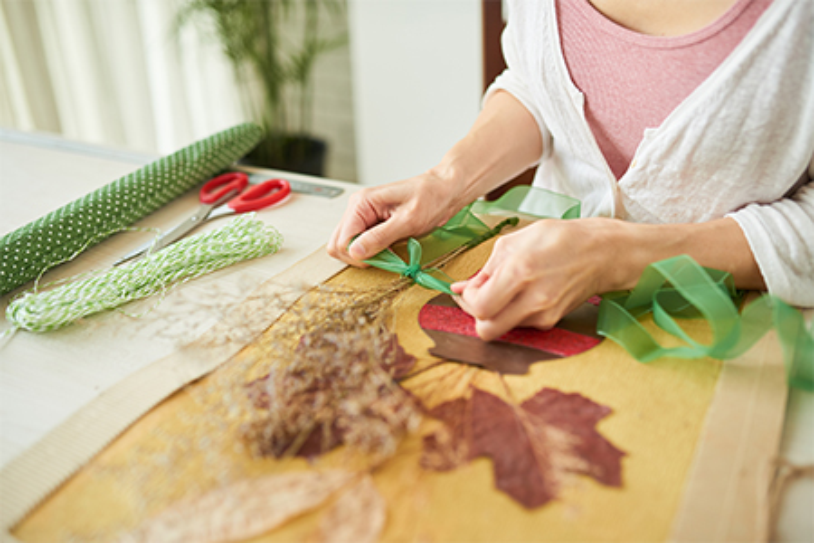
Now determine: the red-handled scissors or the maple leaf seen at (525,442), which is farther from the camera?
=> the red-handled scissors
